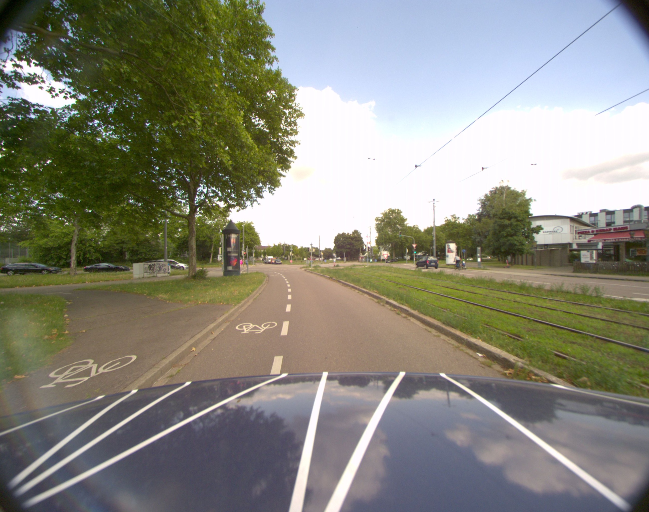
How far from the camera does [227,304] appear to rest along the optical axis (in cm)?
750

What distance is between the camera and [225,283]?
14.0 m

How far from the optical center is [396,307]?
6.98 metres

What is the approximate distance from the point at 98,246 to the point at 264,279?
4557 cm

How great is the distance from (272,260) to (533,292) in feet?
220

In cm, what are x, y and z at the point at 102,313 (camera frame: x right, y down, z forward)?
(-666, 165, 680)

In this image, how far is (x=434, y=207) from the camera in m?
36.6

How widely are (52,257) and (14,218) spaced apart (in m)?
31.5

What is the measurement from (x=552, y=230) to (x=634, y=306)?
52.7 metres

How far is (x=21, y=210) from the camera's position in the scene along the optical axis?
705 inches

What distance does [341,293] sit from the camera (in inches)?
422

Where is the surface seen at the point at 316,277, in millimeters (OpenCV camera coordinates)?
(-747, 1532, 18135)

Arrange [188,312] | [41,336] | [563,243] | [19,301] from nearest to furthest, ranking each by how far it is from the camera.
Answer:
[41,336] → [188,312] → [19,301] → [563,243]

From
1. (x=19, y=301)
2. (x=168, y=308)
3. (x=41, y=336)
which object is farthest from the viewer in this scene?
(x=19, y=301)

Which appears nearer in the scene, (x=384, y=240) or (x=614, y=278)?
(x=614, y=278)

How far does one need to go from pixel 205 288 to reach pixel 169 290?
1543 mm

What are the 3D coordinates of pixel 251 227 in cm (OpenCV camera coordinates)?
(-2233, -924, 6869)

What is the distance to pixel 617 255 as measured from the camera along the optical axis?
23267 millimetres

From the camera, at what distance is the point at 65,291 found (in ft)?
43.0

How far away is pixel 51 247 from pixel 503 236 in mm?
70302

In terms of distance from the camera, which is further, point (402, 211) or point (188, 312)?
point (402, 211)

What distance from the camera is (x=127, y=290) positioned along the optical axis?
1137 centimetres

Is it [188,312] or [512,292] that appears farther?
[512,292]
